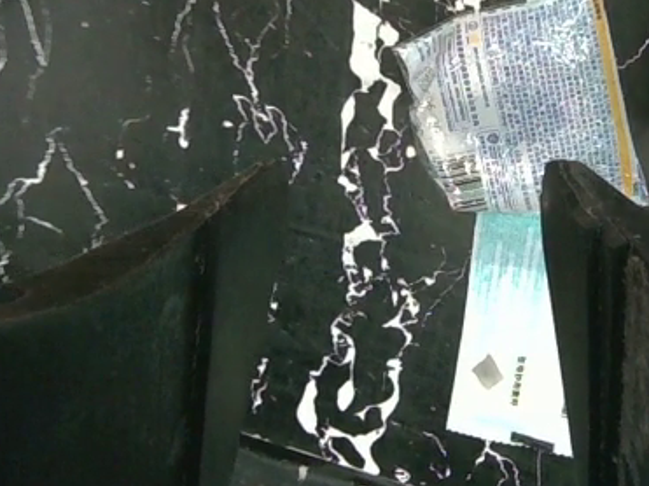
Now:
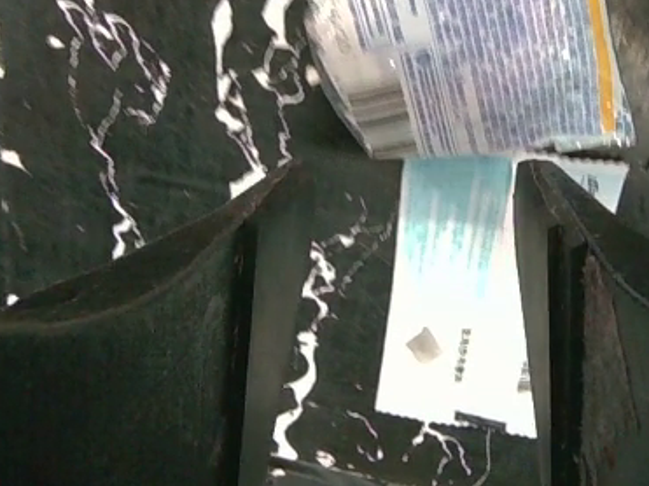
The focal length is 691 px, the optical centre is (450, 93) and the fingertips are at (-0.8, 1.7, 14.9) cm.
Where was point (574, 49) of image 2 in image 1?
[601, 133]
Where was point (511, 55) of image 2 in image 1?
[555, 136]
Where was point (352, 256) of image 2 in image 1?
[433, 294]
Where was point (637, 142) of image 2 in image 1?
out of view
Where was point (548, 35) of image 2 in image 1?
[582, 123]
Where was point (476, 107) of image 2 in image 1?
[530, 174]
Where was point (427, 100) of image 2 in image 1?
[495, 169]
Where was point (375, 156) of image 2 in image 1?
[455, 211]
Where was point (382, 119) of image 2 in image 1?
[462, 182]
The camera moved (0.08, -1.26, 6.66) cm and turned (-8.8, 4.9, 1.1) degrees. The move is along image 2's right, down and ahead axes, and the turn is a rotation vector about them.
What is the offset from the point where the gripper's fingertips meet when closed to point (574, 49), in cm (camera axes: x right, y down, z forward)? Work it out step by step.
Match in image 1: (601, 133)
Lens distortion: small
Without the rotation = (601, 133) rotated by (8.8, -4.9, -1.1) degrees = (540, 24)
Parallax in x = 540 − 574 = -34 px
Pixels from centre = 540 − 450 = 90 px
Depth = (focal length × move right − pixels from centre × move ahead) / parallax = (691 × 0.08 − 90 × 6.66) / (-34) = (55.28 − 599.4) / (-34) = -544.12 / (-34) = 16.0 cm
Right of the camera = (x − centre x) × depth / focal length = (574 − 450) × 16.0 / 691 = 2.9 cm
Down from the camera = (y − centre y) × depth / focal length = (49 − 93) × 16.0 / 691 = -1.0 cm
From the fingertips = (right, down, depth) − fingertips = (2.9, -1.0, 16.0) − (-0.8, 1.7, 14.9) = (3.7, -2.7, 1.1) cm
Would closing now pinch that exact spot? no
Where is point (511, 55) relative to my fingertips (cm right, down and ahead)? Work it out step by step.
Match in image 1: (555, 136)
Lens distortion: small
Without the rotation = (555, 136) rotated by (8.8, -4.9, -1.1) degrees = (495, 28)
Parallax in y = 28 − 55 = -27 px
Pixels from centre = 28 − 93 = -65 px
Depth = (focal length × move down − pixels from centre × move ahead) / parallax = (691 × (-1.26) − (-65) × 6.66) / (-27) = (-870.66 − (-432.9)) / (-27) = -437.76 / (-27) = 16.2 cm
Right of the camera = (x − centre x) × depth / focal length = (511 − 450) × 16.2 / 691 = 1.4 cm
Down from the camera = (y − centre y) × depth / focal length = (55 − 93) × 16.2 / 691 = -0.9 cm
From the fingertips = (right, down, depth) − fingertips = (1.4, -0.9, 16.2) − (-0.8, 1.7, 14.9) = (2.2, -2.6, 1.3) cm
Would closing now pinch that exact spot? no
